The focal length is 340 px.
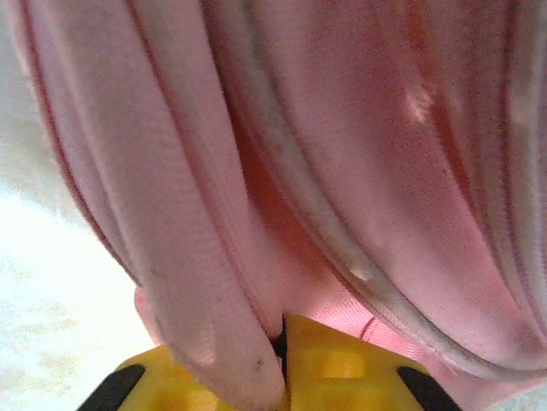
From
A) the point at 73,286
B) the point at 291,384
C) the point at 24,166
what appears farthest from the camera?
the point at 73,286

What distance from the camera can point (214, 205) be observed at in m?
0.072

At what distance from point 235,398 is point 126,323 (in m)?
0.087

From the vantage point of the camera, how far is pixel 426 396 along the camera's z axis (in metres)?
0.056

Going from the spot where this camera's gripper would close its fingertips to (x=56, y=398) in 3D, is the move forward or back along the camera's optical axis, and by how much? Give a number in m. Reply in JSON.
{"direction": "forward", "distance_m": 0.034}

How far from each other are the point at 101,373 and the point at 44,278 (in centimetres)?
5.0

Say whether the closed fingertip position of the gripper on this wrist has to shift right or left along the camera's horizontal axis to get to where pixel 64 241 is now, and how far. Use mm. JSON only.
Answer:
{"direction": "left", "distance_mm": 64}

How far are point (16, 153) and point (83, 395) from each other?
0.099 meters

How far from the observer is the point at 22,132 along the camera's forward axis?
8.8 centimetres

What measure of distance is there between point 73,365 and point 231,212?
100 millimetres

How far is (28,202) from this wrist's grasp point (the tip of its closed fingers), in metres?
0.078

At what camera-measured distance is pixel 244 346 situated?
6.3 cm

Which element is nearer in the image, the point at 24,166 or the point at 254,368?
the point at 254,368

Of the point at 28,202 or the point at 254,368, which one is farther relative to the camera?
the point at 28,202

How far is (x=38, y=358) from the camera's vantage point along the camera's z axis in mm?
118

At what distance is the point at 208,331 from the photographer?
6.1cm

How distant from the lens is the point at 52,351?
0.389ft

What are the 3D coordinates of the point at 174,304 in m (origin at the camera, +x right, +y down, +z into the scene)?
(-0.017, 0.017, 0.060)

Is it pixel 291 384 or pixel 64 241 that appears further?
pixel 64 241

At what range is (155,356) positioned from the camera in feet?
0.224

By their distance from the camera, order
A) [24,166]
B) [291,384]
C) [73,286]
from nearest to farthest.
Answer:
[291,384] → [24,166] → [73,286]

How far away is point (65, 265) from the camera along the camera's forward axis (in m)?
0.107

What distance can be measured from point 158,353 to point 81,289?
6.0cm

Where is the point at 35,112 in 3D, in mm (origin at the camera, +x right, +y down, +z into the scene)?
(-61, -25, 87)

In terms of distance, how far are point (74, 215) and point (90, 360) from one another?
0.061 m

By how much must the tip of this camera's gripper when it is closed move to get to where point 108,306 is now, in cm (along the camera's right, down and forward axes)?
(-5.8, 0.1, 2.7)

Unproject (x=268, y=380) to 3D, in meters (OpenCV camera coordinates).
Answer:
(0.000, 0.033, 0.065)
